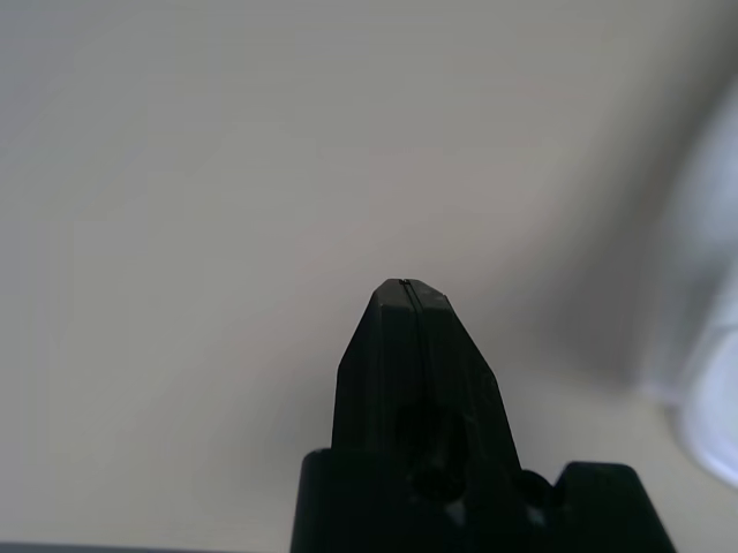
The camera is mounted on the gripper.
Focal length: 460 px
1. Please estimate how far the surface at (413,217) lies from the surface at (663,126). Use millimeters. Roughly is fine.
roughly 91 millimetres
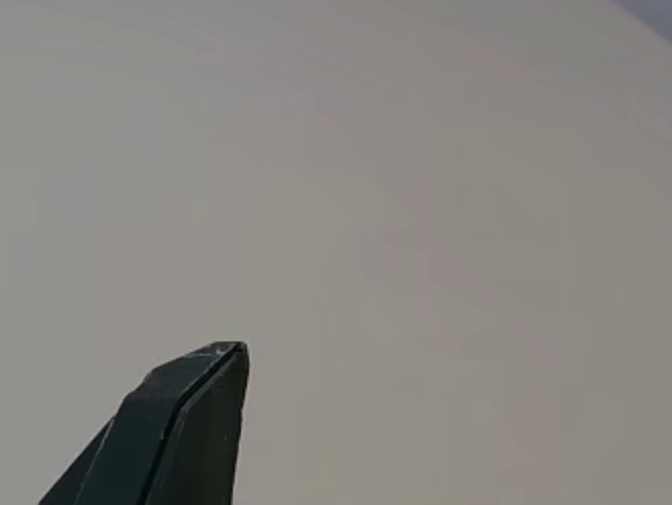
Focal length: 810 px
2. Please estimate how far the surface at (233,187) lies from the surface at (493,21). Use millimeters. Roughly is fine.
roughly 288 millimetres
